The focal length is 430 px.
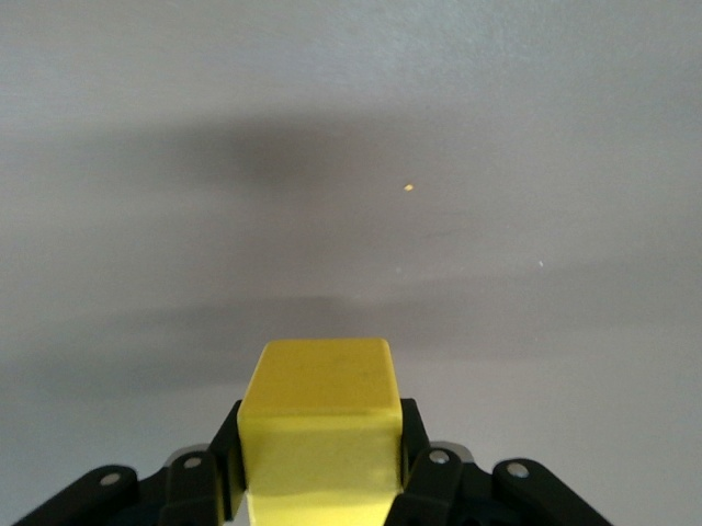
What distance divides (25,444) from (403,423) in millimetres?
279

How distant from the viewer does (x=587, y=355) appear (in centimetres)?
24.8

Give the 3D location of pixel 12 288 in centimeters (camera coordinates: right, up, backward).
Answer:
(-18.9, -1.3, -23.3)

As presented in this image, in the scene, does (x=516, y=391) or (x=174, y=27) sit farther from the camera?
(x=516, y=391)

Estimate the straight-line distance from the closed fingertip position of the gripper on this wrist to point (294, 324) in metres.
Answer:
0.084

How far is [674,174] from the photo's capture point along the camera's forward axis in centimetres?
20.8

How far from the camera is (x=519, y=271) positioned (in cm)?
22.8

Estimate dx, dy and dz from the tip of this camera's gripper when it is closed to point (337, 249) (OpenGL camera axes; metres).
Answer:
(0.002, 0.068, -0.059)

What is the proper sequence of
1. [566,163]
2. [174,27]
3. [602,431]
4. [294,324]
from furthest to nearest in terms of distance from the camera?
1. [602,431]
2. [294,324]
3. [566,163]
4. [174,27]

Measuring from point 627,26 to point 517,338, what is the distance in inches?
6.31

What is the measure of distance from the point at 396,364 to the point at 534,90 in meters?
0.161

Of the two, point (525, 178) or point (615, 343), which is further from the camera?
point (615, 343)

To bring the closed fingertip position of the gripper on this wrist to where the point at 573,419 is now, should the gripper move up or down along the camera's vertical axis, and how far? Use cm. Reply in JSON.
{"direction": "down", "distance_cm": 3.8}

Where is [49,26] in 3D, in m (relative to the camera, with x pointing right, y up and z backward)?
(-0.133, 0.105, -0.185)

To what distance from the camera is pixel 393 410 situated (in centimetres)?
12.7

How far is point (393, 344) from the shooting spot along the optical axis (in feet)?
0.803

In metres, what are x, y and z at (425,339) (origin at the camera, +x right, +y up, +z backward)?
(0.041, -0.043, -0.244)

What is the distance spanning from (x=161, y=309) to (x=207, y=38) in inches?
5.60

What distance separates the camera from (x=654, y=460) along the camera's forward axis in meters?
0.278

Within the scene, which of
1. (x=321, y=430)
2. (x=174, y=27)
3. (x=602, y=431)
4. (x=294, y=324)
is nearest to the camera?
(x=321, y=430)

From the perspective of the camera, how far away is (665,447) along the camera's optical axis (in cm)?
27.4

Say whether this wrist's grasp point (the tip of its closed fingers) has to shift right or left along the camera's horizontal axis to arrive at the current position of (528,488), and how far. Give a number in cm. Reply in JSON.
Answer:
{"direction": "right", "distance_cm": 5.2}

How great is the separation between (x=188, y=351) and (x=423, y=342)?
138 millimetres

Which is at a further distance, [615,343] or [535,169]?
[615,343]

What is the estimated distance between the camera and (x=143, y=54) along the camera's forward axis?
0.620 feet

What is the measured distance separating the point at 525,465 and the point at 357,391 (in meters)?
0.052

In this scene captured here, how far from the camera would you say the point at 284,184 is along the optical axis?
8.32 inches
